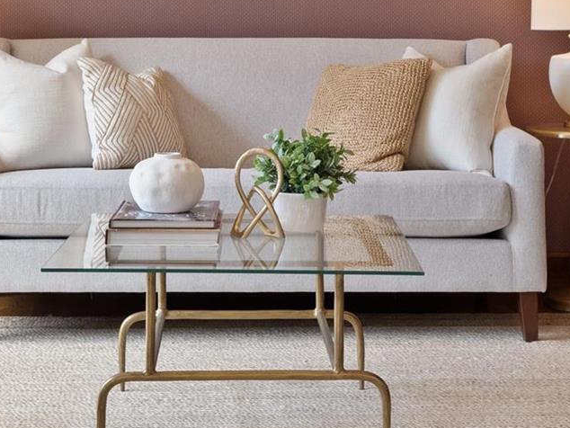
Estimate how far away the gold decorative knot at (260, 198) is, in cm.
363.5
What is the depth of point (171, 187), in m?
3.611
